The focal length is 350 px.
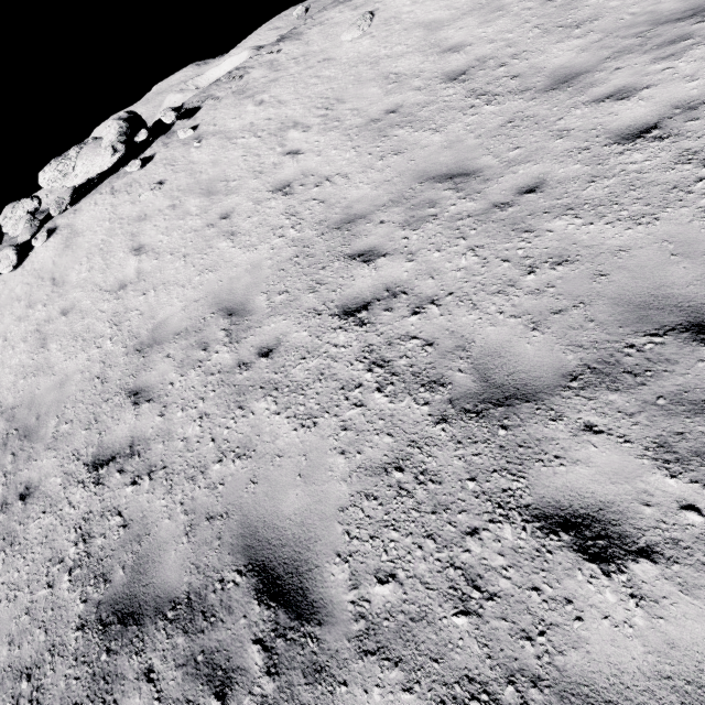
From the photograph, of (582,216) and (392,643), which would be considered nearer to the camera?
(392,643)

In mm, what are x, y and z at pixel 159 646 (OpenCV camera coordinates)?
(-1689, 2565, 3080)

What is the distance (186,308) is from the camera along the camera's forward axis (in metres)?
6.52

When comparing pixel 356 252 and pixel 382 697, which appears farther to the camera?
pixel 356 252

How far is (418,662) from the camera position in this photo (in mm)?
2293

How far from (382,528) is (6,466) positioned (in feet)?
21.4

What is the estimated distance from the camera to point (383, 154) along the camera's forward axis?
6.67 metres

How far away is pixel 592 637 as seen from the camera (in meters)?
2.04

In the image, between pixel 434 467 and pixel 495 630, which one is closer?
pixel 495 630

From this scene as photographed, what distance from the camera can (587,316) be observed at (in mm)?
3264

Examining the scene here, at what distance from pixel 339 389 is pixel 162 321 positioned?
4388 mm

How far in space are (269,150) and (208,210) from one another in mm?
2026

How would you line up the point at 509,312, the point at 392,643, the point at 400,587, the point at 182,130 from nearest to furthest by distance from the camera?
1. the point at 392,643
2. the point at 400,587
3. the point at 509,312
4. the point at 182,130

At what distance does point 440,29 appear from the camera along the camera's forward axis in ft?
26.8

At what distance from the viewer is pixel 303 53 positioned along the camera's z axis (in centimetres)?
1061

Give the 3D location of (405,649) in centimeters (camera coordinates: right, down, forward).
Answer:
(36, 199, 236)

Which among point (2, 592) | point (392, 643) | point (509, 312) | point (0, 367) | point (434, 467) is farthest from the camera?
point (0, 367)

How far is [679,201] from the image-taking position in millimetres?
3600

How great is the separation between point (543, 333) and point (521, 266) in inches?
38.9

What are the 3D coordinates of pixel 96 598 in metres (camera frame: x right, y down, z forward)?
(-2.66, 2.56, 3.67)

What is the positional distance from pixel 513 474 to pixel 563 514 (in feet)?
1.32

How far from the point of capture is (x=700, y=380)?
2.57 meters

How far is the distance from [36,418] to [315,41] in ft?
40.6
